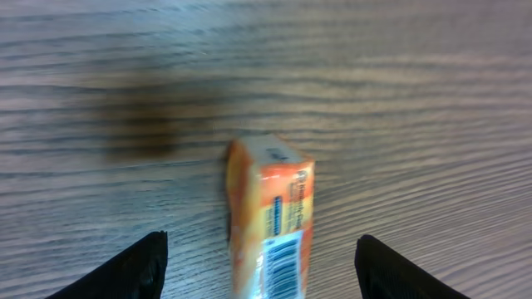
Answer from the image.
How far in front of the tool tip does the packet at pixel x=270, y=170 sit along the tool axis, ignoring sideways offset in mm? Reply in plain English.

5mm forward.

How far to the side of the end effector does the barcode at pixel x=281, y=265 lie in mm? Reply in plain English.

7mm right or so.

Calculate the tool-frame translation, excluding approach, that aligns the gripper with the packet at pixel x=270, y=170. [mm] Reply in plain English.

Move 2mm right and 28mm up.

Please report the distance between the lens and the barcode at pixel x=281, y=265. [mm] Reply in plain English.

It's roughly 96mm from the lens.

